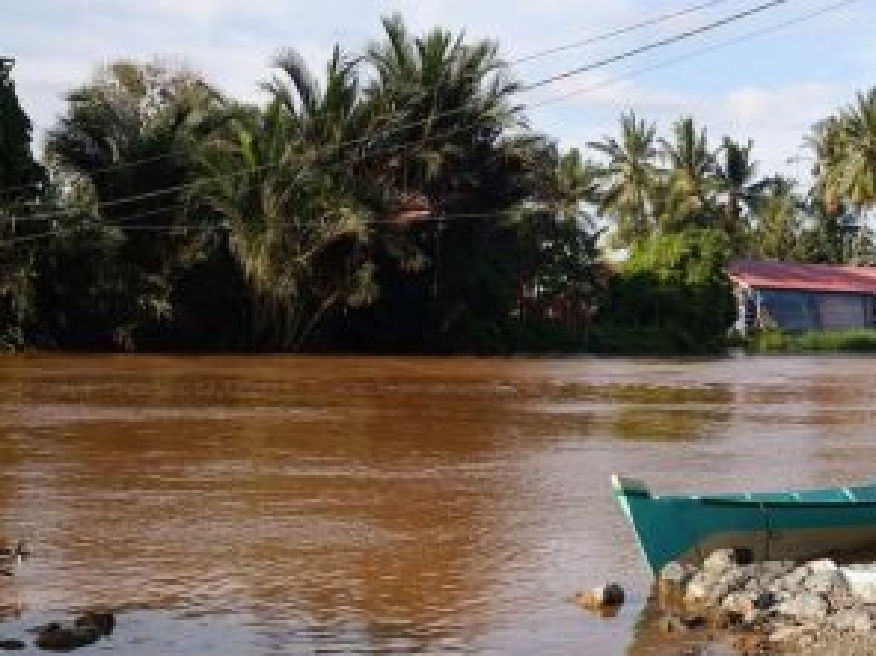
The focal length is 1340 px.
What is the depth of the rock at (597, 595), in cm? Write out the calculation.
Endpoints: (581, 606), (624, 589)
Physical size ≈ 31.1 cm
Size in the image = √((624 - 581)² + (606 - 589)²) = 46 px
Depth = focal length · physical size / size in the image = 1340 · 31.1 / 46 = 906.0 cm
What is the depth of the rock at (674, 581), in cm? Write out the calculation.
Endpoints: (675, 560), (675, 607)
Physical size ≈ 31.2 cm
Size in the image = 607 - 560 = 47 px
Depth = focal length · physical size / size in the image = 1340 · 31.2 / 47 = 889.5 cm
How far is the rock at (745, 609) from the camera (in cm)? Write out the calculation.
Endpoints: (719, 603), (769, 603)
Physical size ≈ 31.6 cm
Size in the image = 769 - 719 = 50 px
Depth = focal length · physical size / size in the image = 1340 · 31.6 / 50 = 846.9 cm
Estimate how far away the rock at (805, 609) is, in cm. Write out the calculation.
Endpoints: (775, 606), (829, 609)
Physical size ≈ 32.6 cm
Size in the image = √((829 - 775)² + (609 - 606)²) = 54 px
Depth = focal length · physical size / size in the image = 1340 · 32.6 / 54 = 809.0 cm
